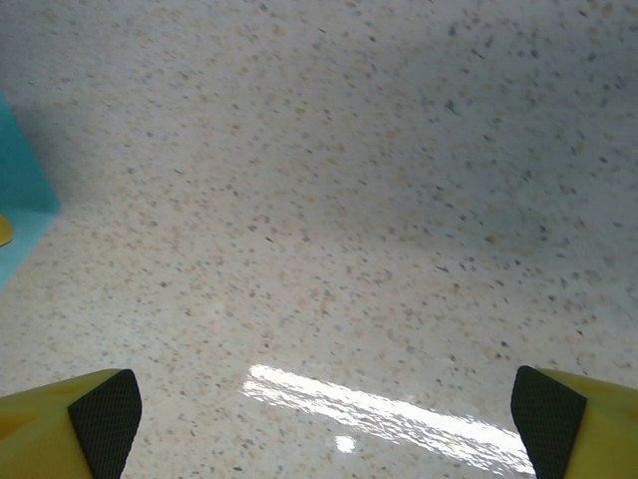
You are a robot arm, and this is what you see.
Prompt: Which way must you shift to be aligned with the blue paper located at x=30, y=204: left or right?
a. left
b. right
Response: a. left

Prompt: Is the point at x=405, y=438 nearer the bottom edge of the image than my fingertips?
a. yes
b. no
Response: a. yes

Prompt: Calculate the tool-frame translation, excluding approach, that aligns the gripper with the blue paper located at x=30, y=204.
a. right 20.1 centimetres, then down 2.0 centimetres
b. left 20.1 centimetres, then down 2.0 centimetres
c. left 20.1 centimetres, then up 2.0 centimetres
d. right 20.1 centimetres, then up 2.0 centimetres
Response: b. left 20.1 centimetres, then down 2.0 centimetres

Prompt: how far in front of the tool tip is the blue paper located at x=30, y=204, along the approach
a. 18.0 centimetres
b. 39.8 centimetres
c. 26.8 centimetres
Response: a. 18.0 centimetres

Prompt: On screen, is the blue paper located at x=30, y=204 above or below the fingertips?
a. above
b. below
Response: a. above

